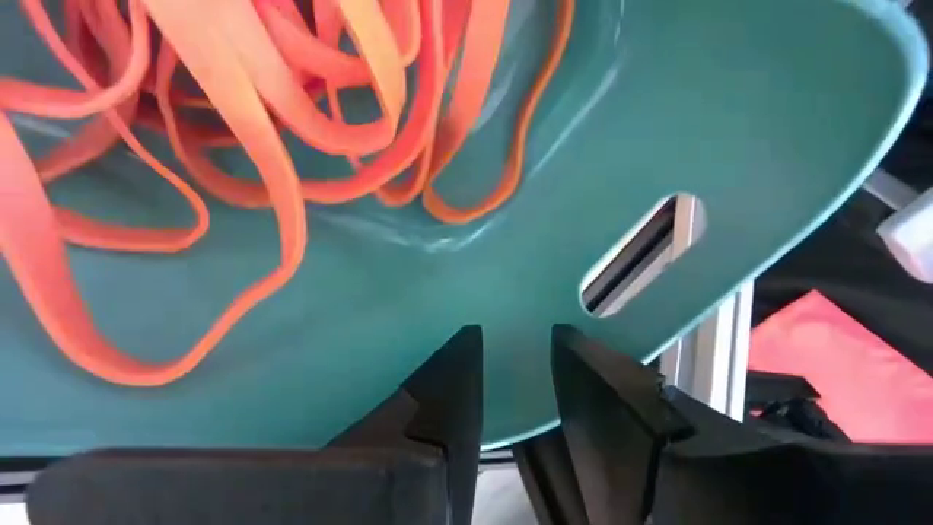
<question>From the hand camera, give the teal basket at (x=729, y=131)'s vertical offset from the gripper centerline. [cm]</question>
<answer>Up 4.9 centimetres.</answer>
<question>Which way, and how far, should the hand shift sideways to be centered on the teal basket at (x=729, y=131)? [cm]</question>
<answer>Right 4.1 centimetres.</answer>
